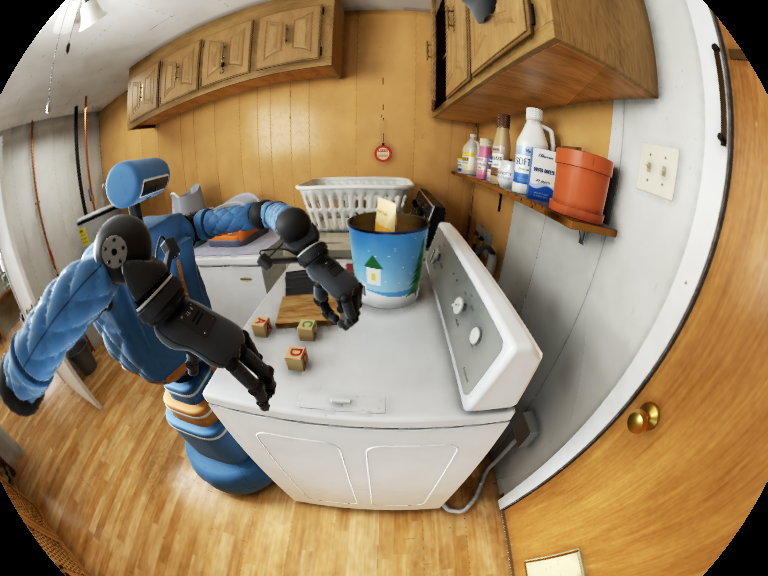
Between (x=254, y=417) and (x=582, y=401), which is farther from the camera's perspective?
(x=582, y=401)

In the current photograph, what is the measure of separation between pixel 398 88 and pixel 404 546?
2416 mm

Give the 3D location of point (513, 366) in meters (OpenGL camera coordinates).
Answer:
(0.209, -0.127, -0.370)

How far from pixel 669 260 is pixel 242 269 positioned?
5.472 ft

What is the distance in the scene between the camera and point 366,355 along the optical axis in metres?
0.578

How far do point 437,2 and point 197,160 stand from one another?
1989mm

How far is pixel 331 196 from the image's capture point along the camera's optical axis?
1.185 metres

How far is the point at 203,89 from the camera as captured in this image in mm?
965

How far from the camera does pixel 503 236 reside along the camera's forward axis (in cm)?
117.8

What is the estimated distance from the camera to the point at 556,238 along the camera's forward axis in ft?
2.419

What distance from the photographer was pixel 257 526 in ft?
2.355

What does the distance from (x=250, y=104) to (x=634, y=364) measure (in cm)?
225.6

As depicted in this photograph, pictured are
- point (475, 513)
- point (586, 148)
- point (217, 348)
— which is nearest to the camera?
point (217, 348)

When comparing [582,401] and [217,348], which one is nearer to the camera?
[217,348]

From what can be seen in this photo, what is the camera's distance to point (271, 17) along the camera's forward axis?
76.4 centimetres

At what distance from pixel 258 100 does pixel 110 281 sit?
70.93 inches

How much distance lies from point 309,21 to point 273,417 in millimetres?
1723

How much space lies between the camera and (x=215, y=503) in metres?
0.760

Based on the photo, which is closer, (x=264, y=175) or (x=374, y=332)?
(x=374, y=332)

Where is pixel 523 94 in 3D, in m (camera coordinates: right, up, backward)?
(0.444, 0.616, -0.577)

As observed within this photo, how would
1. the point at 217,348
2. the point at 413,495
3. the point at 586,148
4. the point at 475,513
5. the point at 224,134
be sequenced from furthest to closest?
the point at 224,134, the point at 475,513, the point at 413,495, the point at 586,148, the point at 217,348

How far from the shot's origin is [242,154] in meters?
1.478

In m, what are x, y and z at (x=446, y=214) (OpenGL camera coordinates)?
(0.429, 0.505, -1.696)
